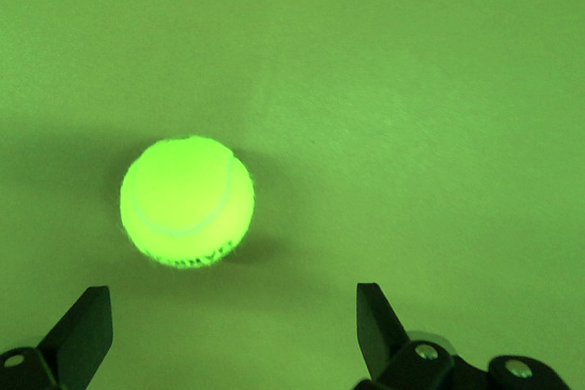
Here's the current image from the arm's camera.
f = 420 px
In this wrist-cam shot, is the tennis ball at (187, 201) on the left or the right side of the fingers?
Left
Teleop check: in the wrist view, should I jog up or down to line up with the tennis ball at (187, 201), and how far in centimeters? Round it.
3 centimeters up
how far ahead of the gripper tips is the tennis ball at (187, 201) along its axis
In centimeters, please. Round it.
3 centimeters
